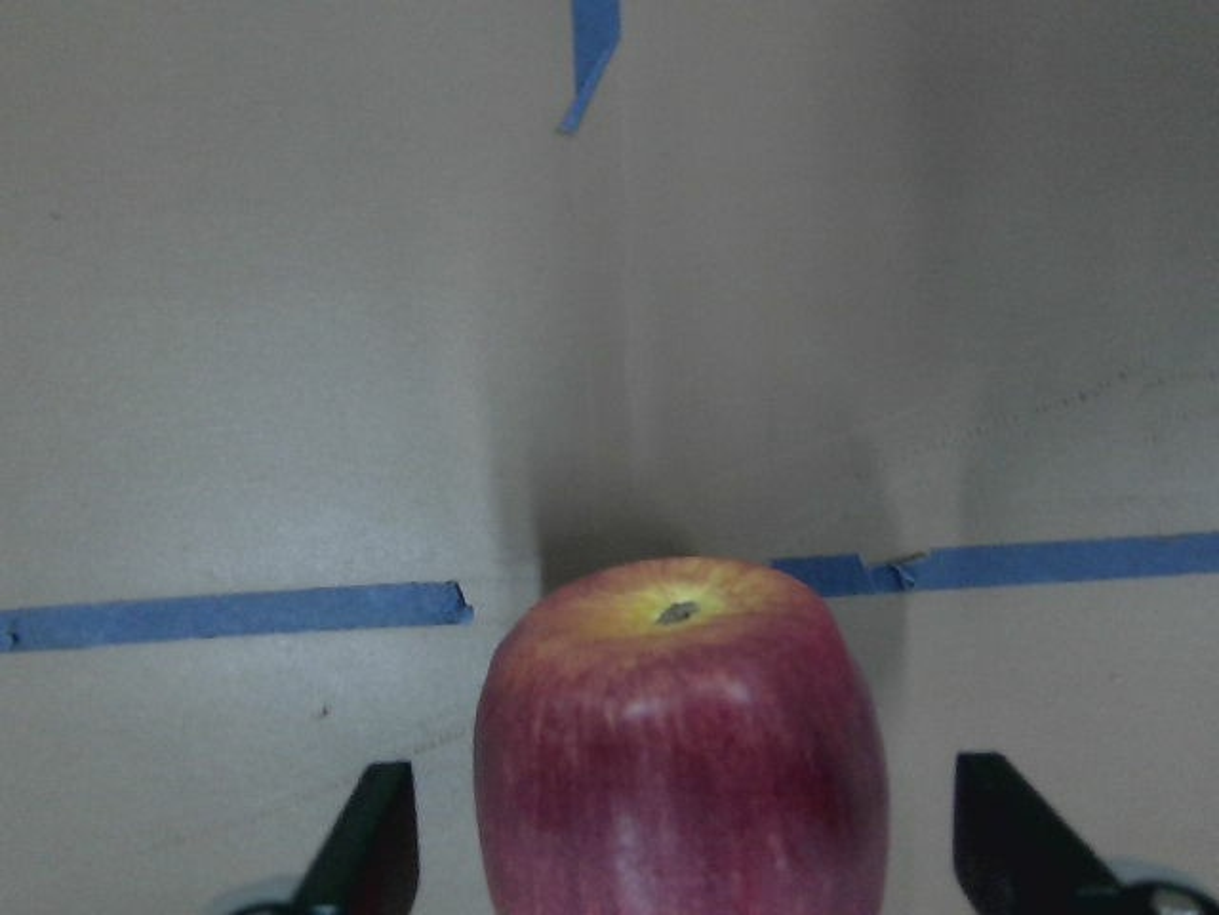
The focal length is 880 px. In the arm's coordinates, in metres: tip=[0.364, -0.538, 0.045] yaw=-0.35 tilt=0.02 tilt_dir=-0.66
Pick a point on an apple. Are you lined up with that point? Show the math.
Apple: pixel (679, 753)
Where the gripper would land: (680, 782)
Gap right in the picture ≈ -0.003 m
Gap up in the picture ≈ 0.016 m
Picture right, in the arm's axes = (cos(yaw), sin(yaw)) = (cos(-0.35), sin(-0.35)) = (0.939, -0.343)
Picture up, in the arm's axes = (-sin(yaw), cos(yaw)) = (0.343, 0.939)
Move = gap right × picture right + gap up × picture up = -0.003 × (0.939, -0.343) + 0.016 × (0.343, 0.939) = (0.003, 0.016) m
New position = tip + move = (0.364, -0.538) + (0.003, 0.016) = (0.367, -0.522) m
Distance to move = √(0.003² + 0.016²) = 0.016 m
Lined up (within 0.02 m)? 0.016 < 0.02, so yes
